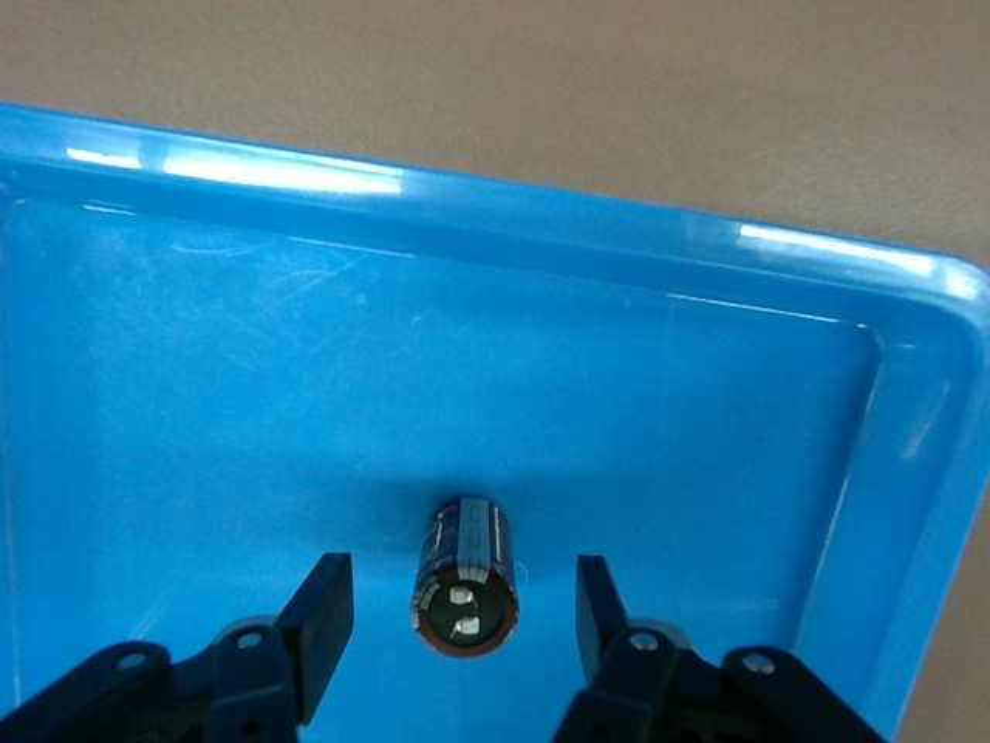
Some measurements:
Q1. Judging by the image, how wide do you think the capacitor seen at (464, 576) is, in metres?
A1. 0.027 m

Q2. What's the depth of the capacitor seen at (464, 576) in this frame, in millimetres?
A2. 163 mm

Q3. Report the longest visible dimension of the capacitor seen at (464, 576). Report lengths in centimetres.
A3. 5.2 cm

